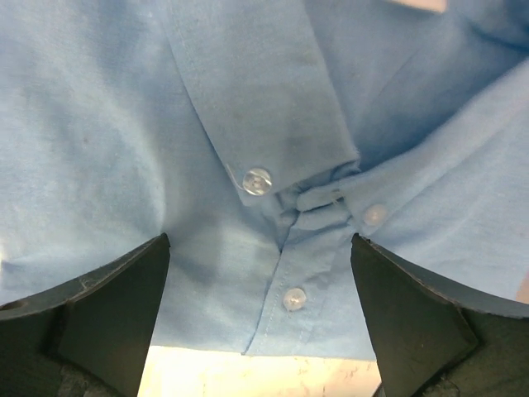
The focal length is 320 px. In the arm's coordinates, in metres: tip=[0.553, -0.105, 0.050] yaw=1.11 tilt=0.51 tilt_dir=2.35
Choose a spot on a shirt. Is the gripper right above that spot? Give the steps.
Shirt: at (259, 131)
Where the gripper would land: (256, 237)
Offset right in the image ≈ 0.001 m
Offset up in the image ≈ 0.051 m
Image right, in the arm's axes = (cos(yaw), sin(yaw)) = (cos(1.11), sin(1.11)) = (0.445, 0.896)
Image up, in the arm's axes = (-sin(yaw), cos(yaw)) = (-0.896, 0.445)
Move = offset right × image right + offset up × image up = 0.001 × (0.445, 0.896) + 0.051 × (-0.896, 0.445) = (-0.045, 0.024) m
New position = tip + move = (0.553, -0.105) + (-0.045, 0.024) = (0.508, -0.081) m
Distance to move = √((-0.045)² + 0.024²) = 0.051 m
Lined up (within 0.02 m)? 0.051 ≥ 0.02, so no
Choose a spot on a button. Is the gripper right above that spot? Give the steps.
Button: at (258, 179)
Where the gripper would land: (256, 237)
Offset right in the image ≈ 0.001 m
Offset up in the image ≈ 0.030 m
Image right, in the arm's axes = (cos(yaw), sin(yaw)) = (cos(1.11), sin(1.11)) = (0.445, 0.896)
Image up, in the arm's axes = (-sin(yaw), cos(yaw)) = (-0.896, 0.445)
Move = offset right × image right + offset up × image up = 0.001 × (0.445, 0.896) + 0.030 × (-0.896, 0.445) = (-0.026, 0.014) m
New position = tip + move = (0.553, -0.105) + (-0.026, 0.014) = (0.527, -0.091) m
Distance to move = √((-0.026)² + 0.014²) = 0.030 m
Lined up (within 0.02 m)? 0.030 ≥ 0.02, so no
